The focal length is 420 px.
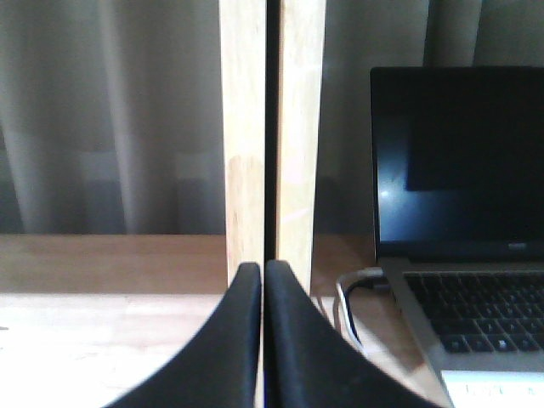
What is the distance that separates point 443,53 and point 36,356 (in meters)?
0.52

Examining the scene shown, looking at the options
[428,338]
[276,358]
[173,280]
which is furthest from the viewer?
[173,280]

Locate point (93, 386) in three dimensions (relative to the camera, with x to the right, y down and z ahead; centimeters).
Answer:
(-12.4, 14.9, 31.3)

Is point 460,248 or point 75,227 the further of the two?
point 75,227

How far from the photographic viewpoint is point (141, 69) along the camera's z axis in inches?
20.58

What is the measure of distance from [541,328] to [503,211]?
143mm

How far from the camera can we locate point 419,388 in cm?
31.1

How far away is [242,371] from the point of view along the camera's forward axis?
6.4cm

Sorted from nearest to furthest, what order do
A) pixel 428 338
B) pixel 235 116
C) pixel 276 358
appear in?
pixel 276 358, pixel 235 116, pixel 428 338

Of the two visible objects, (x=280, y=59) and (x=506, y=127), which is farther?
(x=506, y=127)

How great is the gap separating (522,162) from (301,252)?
33.8 cm

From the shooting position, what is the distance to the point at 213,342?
0.238 feet

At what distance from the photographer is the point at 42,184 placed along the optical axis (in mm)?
569

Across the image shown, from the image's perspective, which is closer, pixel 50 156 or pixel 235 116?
pixel 235 116

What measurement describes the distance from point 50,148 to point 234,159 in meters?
0.45

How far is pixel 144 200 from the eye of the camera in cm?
57.2

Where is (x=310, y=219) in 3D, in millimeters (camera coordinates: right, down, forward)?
(24, 18, 212)

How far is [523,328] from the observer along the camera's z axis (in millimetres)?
351

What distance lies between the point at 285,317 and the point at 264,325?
15mm

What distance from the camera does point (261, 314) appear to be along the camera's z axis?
94mm

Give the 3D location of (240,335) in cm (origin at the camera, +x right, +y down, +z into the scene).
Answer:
(-0.4, 2.7, 7.4)

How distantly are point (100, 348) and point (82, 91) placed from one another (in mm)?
326

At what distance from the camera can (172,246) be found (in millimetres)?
508
